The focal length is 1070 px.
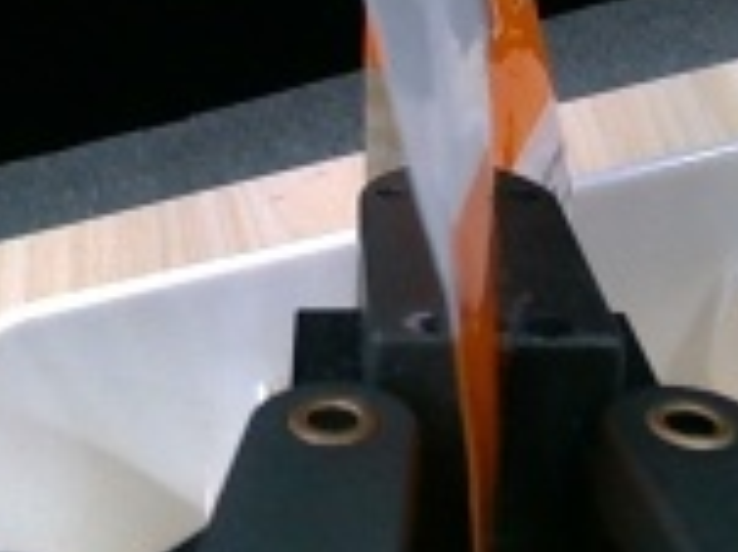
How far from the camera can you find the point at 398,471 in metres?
0.067

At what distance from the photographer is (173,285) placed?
21.5 centimetres

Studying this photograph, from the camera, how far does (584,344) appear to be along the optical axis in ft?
0.251

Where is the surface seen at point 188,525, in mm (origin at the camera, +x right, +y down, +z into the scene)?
(-46, 62, 274)

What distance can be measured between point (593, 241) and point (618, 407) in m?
0.152

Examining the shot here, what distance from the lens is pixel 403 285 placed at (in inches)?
3.32

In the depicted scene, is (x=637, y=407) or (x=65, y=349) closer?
(x=637, y=407)

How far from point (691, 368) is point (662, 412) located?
0.195m

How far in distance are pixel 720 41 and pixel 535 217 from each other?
1.140 m

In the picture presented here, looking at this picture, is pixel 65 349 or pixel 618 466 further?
pixel 65 349

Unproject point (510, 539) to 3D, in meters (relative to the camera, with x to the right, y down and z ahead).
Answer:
(0.010, 0.019, 0.082)

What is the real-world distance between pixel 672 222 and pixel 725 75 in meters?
0.156

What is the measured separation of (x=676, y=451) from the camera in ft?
0.228

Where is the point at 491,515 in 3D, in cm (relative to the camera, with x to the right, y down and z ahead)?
(0.9, 1.8, 8.1)

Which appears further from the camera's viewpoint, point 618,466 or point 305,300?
point 305,300

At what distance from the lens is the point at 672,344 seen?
0.253 meters

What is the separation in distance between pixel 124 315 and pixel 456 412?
0.495 feet

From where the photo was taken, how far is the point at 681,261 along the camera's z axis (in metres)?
0.232

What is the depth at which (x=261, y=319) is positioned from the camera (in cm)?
22.6

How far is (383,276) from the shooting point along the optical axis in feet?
0.282
